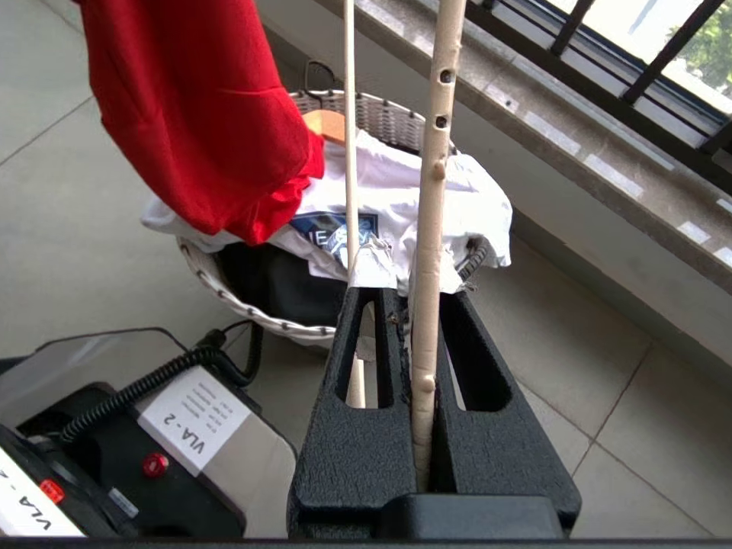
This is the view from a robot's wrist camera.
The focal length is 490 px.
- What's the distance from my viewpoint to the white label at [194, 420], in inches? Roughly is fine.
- 24 in
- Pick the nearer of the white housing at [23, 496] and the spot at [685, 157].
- The white housing at [23, 496]
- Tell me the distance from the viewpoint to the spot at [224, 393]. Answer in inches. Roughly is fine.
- 24 in
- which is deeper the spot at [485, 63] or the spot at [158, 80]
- The spot at [485, 63]
